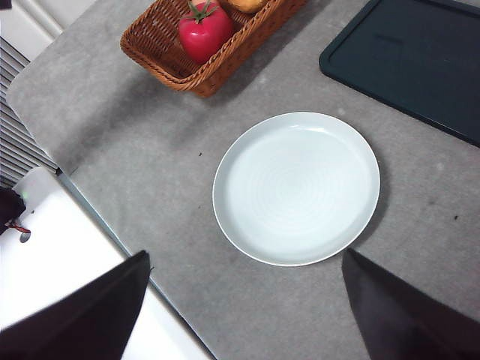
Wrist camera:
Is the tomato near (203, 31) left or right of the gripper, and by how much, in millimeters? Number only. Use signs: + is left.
+58
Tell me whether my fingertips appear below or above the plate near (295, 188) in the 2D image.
Below.
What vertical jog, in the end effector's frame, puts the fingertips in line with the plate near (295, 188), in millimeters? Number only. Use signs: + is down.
+77
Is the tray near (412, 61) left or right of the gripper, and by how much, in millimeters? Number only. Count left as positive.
-198
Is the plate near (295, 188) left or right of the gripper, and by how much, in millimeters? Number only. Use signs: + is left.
-56
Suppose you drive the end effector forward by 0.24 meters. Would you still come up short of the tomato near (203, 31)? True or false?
True.
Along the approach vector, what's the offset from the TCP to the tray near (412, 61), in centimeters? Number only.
32.2
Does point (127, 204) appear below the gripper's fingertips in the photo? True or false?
False.
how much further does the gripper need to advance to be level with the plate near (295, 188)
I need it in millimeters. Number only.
250
